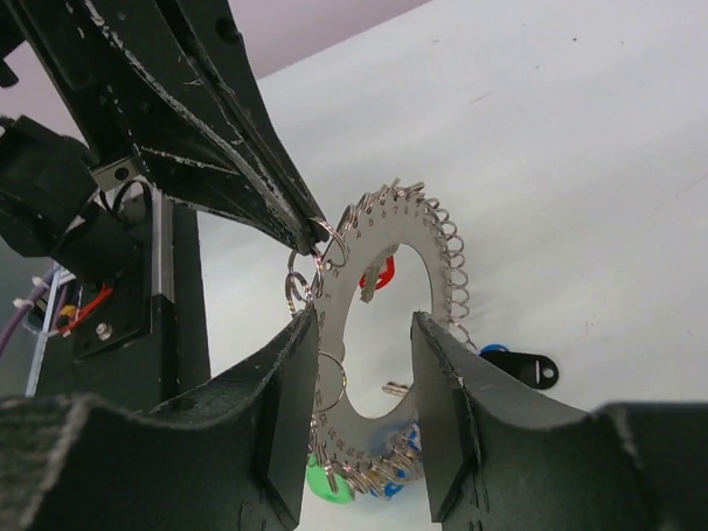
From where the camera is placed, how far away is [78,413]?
0.034m

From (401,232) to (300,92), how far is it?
42.3 centimetres

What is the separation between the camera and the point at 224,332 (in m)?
0.376

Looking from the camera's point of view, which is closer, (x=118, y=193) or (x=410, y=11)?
(x=118, y=193)

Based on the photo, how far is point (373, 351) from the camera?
323 mm

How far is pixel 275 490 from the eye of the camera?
0.265 feet

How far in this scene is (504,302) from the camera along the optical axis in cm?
31.5

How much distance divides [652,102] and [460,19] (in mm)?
271

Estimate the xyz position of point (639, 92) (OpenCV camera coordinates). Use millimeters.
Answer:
(254, -154, 395)

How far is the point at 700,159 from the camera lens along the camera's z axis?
1.102 ft

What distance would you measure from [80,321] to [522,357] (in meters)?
0.383

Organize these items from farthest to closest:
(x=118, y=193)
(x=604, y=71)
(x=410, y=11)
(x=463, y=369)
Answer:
(x=410, y=11), (x=118, y=193), (x=604, y=71), (x=463, y=369)

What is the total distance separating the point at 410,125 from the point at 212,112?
1.088ft

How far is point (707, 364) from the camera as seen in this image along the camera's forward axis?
0.829 feet

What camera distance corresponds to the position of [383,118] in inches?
19.11

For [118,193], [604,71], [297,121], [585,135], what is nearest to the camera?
[585,135]

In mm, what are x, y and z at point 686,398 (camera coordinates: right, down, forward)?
(186, 75, 247)

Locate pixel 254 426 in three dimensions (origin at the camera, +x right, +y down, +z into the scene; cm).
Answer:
(-1.5, 2.4, 6.9)

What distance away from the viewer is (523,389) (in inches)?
3.34

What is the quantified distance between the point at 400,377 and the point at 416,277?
81mm

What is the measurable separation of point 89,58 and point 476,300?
0.851 ft

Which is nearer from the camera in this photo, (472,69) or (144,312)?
(144,312)

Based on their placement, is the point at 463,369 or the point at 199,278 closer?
the point at 463,369
